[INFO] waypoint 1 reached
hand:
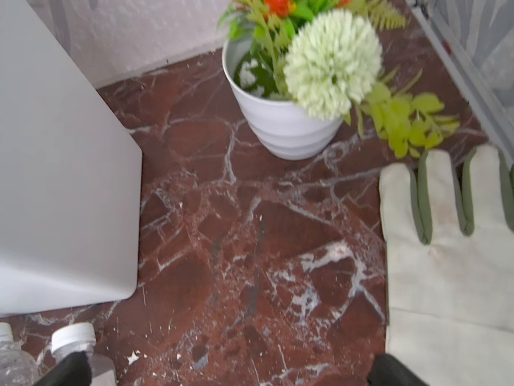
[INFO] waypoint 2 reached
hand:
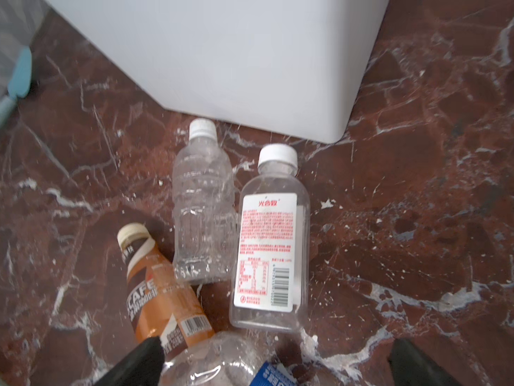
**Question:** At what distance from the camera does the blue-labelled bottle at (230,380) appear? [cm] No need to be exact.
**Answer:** About 18 cm

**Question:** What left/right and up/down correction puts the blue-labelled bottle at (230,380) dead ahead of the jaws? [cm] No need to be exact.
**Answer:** Left 3 cm; down 10 cm

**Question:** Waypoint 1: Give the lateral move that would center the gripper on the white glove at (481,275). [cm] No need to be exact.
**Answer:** Right 22 cm

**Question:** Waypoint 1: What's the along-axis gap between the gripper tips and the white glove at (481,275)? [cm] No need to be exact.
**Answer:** About 13 cm

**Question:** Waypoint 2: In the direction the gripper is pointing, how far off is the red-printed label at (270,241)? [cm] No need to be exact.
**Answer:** About 11 cm

